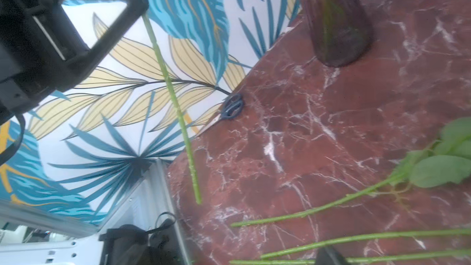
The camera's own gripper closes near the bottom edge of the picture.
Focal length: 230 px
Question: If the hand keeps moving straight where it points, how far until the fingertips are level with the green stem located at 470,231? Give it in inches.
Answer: 4.1 in

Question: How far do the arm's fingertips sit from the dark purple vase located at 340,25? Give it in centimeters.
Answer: 40.4 cm

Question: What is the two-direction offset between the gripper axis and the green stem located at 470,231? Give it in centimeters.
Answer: right by 24.6 cm / down by 10.7 cm

